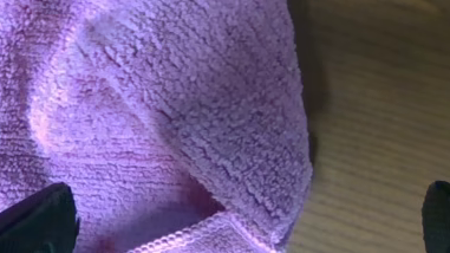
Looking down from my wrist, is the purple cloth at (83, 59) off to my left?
yes
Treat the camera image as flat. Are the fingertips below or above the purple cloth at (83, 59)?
below
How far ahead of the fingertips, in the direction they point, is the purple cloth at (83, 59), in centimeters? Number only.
7
